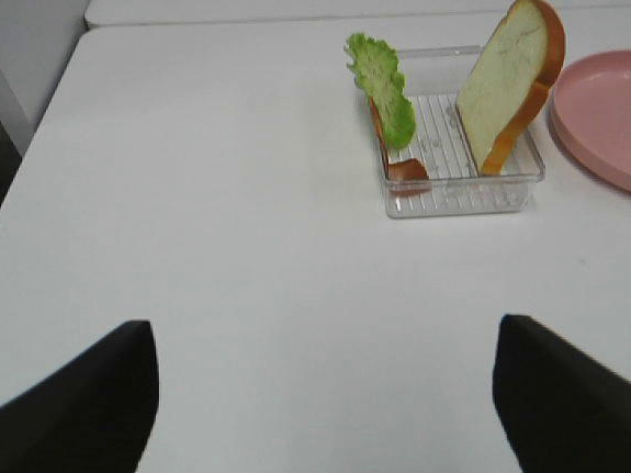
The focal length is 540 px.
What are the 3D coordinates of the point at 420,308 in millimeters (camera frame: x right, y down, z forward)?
(82, 56, 423)

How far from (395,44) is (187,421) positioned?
488 mm

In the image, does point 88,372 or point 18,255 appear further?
point 18,255

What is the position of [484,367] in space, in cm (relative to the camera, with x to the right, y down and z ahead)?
(12.1, 9.3, 39.2)

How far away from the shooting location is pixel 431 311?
422 mm

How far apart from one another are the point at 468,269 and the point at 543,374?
0.356 metres

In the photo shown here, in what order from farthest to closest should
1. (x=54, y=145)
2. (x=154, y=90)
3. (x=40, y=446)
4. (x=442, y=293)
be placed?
(x=154, y=90) → (x=54, y=145) → (x=442, y=293) → (x=40, y=446)

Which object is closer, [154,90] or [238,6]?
[154,90]

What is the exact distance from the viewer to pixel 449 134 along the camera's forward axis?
547mm

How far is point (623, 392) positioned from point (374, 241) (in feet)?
1.243

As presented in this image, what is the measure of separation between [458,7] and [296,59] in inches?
9.32

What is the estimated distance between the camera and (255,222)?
0.482m

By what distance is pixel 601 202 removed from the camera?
486 millimetres

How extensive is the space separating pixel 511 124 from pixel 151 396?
420mm

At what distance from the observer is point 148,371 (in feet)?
0.381

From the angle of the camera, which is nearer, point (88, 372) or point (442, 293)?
point (88, 372)

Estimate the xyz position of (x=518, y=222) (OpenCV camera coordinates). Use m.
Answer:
(0.178, -0.013, 0.474)

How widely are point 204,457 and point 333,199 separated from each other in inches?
9.46

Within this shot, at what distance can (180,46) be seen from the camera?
660 mm

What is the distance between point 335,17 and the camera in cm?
69.4

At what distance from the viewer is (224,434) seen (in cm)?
36.8

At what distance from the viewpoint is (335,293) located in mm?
434

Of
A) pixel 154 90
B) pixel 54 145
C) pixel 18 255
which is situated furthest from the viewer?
pixel 154 90
